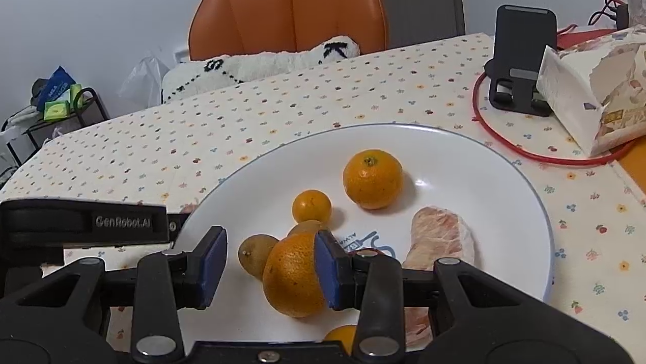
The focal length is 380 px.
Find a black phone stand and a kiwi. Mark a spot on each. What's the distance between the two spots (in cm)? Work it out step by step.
Black phone stand: pixel (523, 53), depth ≈ 29.3 cm
Kiwi: pixel (258, 256), depth ≈ 20.4 cm
Offset in the image plane ≈ 28.6 cm
Depth offset = 29.3 - 20.4 = 8.9 cm
Straight-line distance = sqrt(offset in the image plane^2 + depth offset^2) = sqrt(28.6^2 + 8.9^2) = 30.0 cm
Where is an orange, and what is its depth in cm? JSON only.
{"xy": [291, 281], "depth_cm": 17.3}
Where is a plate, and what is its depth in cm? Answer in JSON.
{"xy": [513, 176], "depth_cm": 17.9}
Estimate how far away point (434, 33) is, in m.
1.630
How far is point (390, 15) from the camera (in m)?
1.608
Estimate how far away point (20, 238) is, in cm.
12.8
